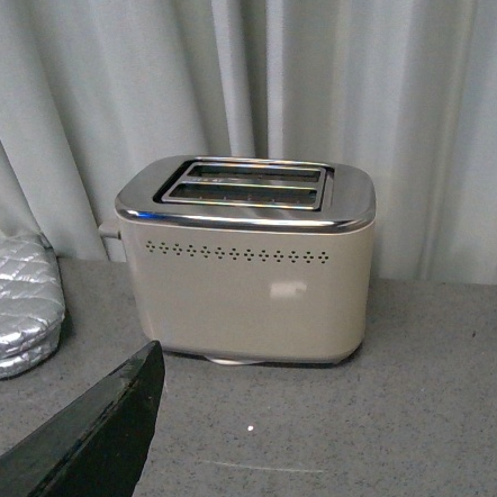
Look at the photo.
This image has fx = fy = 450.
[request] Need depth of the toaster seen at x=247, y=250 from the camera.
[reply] 39.9 centimetres from the camera.
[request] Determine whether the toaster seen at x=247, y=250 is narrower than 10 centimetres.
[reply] nope
